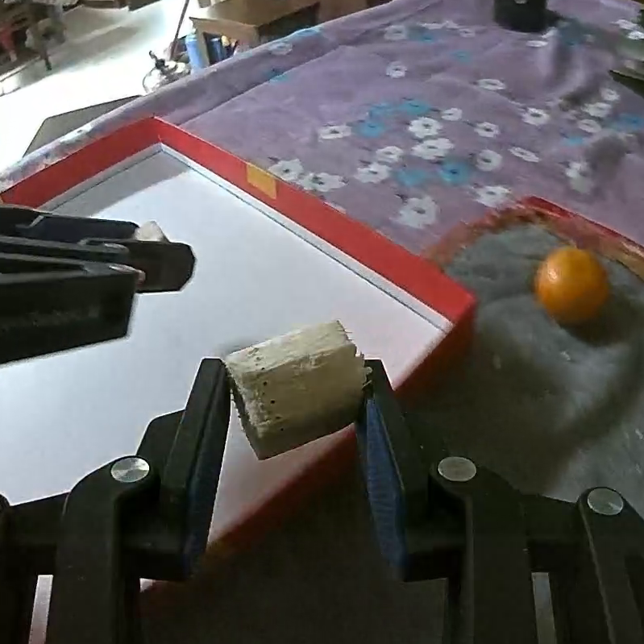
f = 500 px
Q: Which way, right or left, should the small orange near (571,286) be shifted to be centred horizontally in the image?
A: left
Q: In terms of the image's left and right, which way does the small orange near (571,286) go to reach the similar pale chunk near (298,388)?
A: left
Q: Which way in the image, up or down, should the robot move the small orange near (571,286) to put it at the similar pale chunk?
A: down
